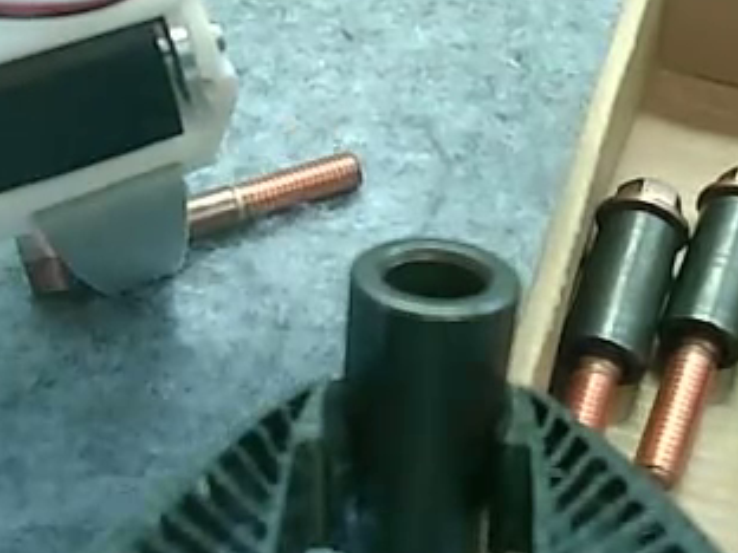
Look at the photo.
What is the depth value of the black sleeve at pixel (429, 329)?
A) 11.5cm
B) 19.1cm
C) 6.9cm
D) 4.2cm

A

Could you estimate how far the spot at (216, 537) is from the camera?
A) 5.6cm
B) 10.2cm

B

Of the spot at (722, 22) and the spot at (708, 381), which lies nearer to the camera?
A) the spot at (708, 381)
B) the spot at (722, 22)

A

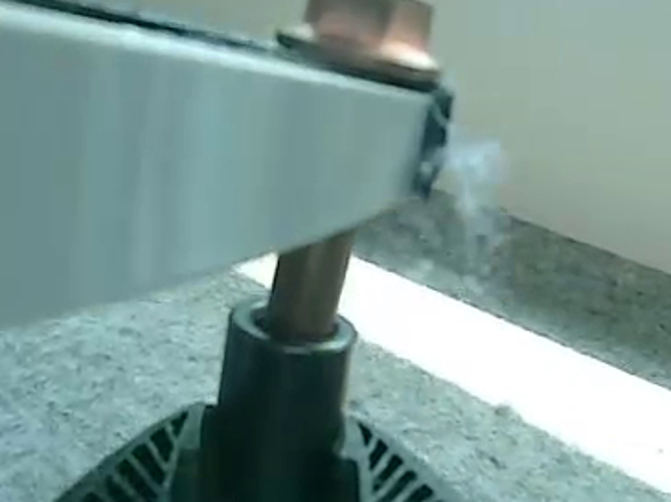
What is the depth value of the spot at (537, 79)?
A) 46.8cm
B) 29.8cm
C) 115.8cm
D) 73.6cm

A

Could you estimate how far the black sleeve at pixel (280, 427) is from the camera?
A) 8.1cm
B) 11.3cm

B

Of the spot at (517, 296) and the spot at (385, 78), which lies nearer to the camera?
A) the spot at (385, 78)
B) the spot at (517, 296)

A

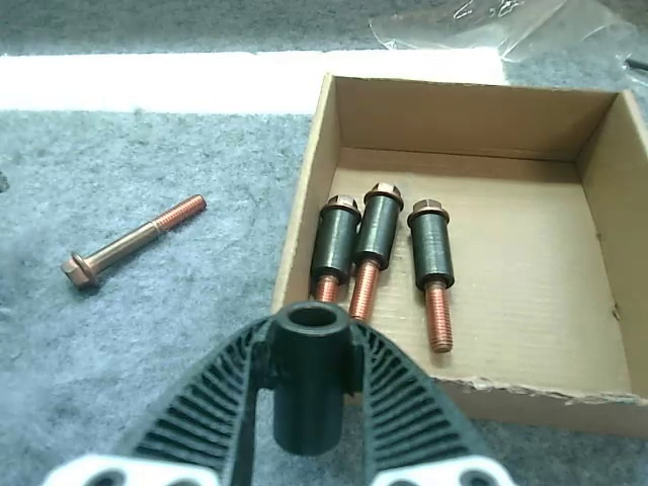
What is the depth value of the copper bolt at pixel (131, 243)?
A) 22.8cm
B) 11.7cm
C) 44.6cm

A

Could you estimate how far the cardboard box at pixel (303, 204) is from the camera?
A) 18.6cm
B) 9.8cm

A

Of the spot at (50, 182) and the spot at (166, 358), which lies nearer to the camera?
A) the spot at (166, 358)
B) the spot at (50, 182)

A

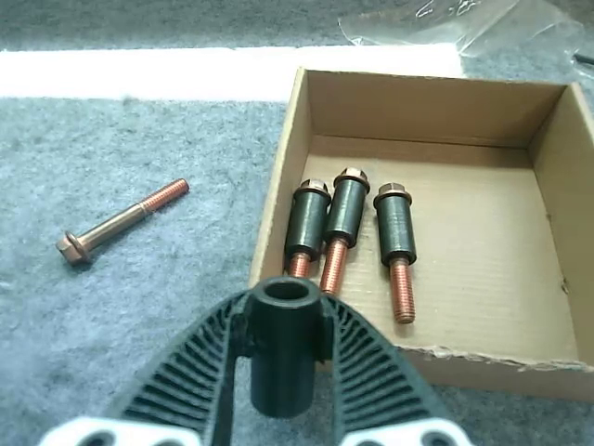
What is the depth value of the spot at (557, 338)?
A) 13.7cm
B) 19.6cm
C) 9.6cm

B

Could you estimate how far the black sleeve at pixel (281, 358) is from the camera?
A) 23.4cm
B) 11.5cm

B

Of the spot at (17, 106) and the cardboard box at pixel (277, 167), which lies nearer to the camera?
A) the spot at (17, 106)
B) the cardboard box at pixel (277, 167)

B

